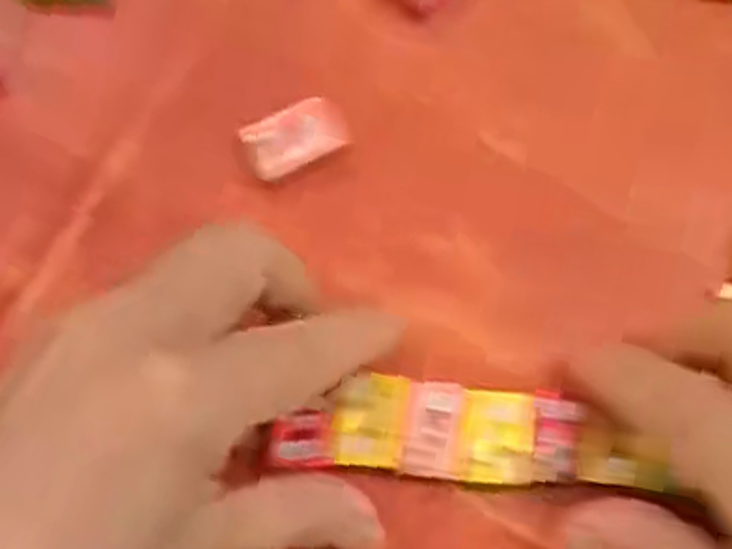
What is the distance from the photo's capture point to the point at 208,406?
0.764ft

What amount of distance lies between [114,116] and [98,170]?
17mm

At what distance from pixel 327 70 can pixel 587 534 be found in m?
0.151

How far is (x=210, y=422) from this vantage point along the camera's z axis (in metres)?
0.233

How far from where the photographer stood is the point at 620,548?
0.856 feet

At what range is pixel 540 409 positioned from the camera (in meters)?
0.287

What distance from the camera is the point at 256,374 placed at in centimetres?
24.4

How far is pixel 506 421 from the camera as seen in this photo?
0.287m

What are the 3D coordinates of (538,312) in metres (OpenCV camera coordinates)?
(0.048, 0.011, 0.302)

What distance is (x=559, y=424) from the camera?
0.289 m

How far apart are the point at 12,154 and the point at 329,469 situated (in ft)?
0.437

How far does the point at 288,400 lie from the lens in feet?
0.812

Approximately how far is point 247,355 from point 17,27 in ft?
0.469

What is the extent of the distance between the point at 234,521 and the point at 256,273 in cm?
5.9

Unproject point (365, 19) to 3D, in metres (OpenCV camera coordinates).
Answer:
(-0.001, -0.075, 0.325)

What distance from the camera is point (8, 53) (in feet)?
1.058

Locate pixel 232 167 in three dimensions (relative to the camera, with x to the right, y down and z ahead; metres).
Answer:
(-0.038, -0.030, 0.308)
